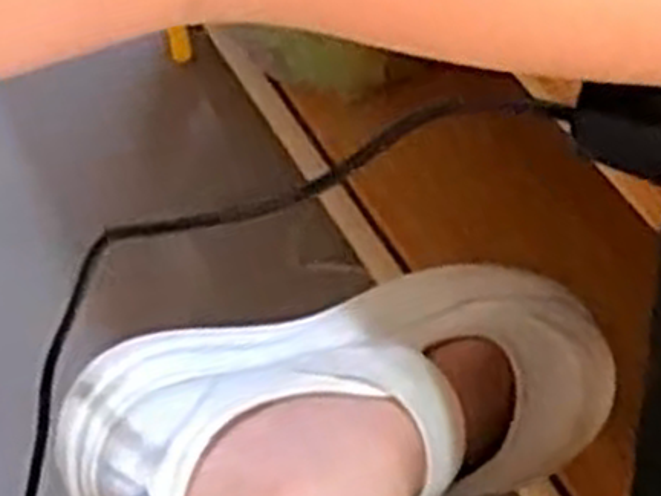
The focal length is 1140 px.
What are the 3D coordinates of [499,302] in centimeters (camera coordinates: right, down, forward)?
(8.0, 2.5, 53.2)

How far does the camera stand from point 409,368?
1.550 feet

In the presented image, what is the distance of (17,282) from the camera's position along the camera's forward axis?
1253 millimetres

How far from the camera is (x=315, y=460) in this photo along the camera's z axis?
0.431m

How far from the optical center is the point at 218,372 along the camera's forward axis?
50.0 centimetres

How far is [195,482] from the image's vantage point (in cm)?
44.0

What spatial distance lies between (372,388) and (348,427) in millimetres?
23

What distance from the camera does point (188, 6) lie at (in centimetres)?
23.6

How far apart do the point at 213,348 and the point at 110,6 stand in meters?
0.302

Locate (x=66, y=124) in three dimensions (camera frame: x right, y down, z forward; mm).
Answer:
(-263, -129, 1224)

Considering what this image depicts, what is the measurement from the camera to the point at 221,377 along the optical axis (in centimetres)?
49.5

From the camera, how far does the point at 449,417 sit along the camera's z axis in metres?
0.477

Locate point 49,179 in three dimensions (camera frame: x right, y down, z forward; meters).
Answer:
(-0.281, -0.074, 1.240)

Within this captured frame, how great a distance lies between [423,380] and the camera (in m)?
0.473
